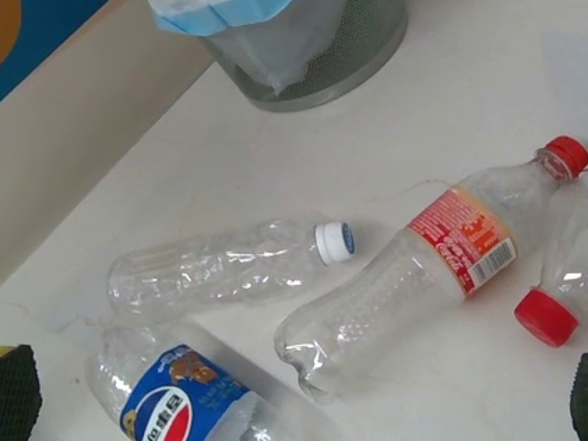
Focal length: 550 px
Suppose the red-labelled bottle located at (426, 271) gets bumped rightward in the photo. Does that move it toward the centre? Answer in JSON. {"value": "no"}
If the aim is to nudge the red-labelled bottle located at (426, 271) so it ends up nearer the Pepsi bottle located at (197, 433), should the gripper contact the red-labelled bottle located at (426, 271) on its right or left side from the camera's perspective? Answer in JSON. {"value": "right"}
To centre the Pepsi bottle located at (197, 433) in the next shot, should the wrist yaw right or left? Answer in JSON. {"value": "left"}
